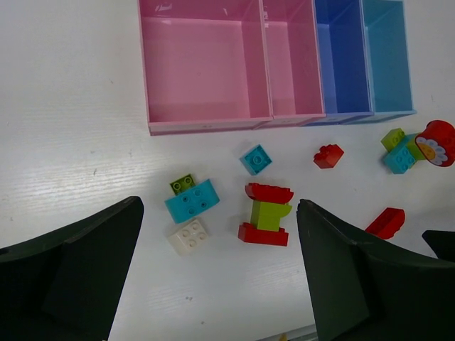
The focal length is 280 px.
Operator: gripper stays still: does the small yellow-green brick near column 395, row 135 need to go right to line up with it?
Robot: no
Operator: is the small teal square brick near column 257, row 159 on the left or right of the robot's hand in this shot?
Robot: right
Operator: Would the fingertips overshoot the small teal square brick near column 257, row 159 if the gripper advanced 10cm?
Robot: no
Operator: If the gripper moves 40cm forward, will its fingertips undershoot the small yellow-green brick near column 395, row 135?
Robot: no
